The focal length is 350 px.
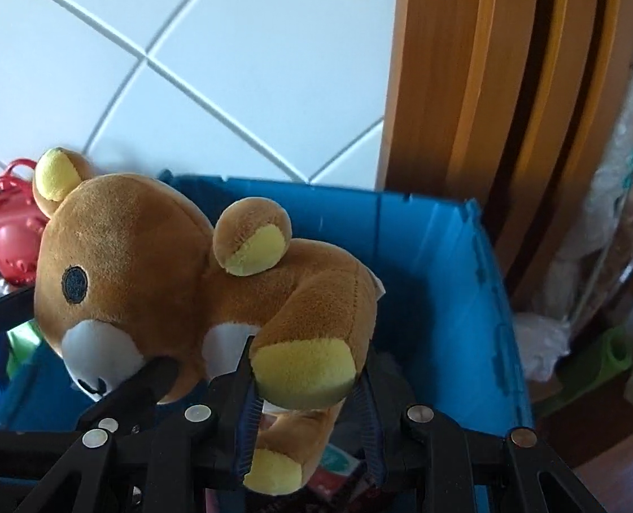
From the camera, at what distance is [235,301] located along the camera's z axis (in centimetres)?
12.9

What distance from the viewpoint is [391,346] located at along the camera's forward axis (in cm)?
56.5

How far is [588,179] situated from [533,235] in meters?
0.198

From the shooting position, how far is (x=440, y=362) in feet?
1.183

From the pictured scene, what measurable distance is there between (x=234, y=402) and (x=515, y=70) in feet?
1.923

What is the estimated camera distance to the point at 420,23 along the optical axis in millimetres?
419

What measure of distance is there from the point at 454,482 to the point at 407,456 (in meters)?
0.015

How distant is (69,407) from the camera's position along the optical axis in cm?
23.6

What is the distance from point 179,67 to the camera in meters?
0.529

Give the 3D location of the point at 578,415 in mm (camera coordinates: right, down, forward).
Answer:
(967, 584, 910)

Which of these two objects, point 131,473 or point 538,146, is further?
point 538,146

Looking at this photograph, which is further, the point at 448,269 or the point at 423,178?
the point at 423,178

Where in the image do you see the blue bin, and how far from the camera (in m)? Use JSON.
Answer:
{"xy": [434, 243], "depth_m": 0.438}

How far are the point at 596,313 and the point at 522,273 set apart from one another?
0.463 m

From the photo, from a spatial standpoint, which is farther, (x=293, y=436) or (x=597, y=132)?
(x=597, y=132)

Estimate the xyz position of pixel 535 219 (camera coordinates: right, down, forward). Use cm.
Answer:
(51.2, -8.6, 69.5)

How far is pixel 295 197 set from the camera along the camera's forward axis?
1.427ft

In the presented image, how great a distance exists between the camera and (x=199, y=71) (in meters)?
0.539
